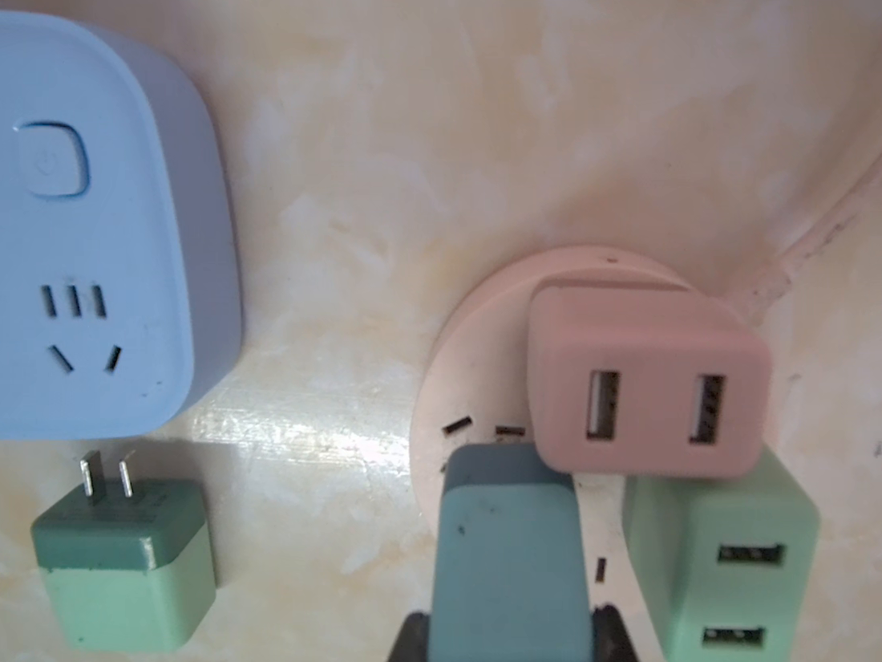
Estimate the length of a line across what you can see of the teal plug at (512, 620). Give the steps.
True span: about 2.5 cm
Edge pixels: (429, 620), (592, 620)
Apparent span = 592 - 429 = 163 px
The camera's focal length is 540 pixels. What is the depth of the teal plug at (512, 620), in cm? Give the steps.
Depth = focal length * true span / apparent span = 540 * 2.5 / 163 = 8.3 cm
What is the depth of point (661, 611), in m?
0.112
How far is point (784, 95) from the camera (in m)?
0.148
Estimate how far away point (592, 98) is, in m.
0.149
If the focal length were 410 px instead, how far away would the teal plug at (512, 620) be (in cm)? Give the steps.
Depth = focal length * true span / apparent span = 410 * 2.5 / 163 = 6.3 cm
